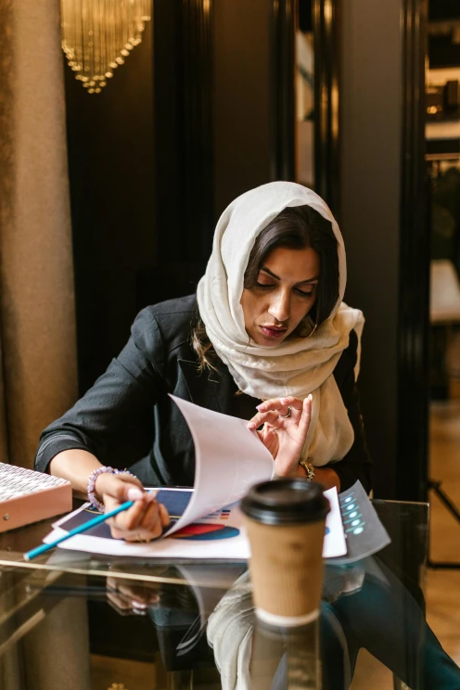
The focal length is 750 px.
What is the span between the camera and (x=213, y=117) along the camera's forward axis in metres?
2.22

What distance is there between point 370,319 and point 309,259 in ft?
3.04

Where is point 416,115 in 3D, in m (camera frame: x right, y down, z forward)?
(0.51, -0.63, 2.05)

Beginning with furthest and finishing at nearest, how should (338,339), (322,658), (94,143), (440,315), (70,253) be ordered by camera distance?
(440,315)
(94,143)
(70,253)
(338,339)
(322,658)

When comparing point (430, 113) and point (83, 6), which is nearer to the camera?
point (83, 6)

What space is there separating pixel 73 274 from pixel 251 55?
839mm

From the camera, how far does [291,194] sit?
1.29m

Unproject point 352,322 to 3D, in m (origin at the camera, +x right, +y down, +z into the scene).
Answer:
(0.25, -0.05, 1.51)

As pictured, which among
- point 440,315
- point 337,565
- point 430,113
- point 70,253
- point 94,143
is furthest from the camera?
point 440,315

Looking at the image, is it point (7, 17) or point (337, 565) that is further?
point (7, 17)

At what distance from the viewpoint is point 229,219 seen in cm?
139

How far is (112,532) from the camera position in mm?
888

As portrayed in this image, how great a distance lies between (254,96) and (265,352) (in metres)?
1.10

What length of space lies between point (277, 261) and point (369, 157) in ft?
3.21

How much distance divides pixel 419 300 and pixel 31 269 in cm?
108

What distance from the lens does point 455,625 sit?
2.01m

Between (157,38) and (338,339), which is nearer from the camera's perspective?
(338,339)

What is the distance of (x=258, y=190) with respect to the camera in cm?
135

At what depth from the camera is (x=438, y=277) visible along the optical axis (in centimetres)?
484

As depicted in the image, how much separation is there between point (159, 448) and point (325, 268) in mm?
477

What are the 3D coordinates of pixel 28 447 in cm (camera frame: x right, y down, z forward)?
(-46, 24, 172)

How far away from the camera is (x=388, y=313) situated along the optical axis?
2154 millimetres

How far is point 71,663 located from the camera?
2.28 ft
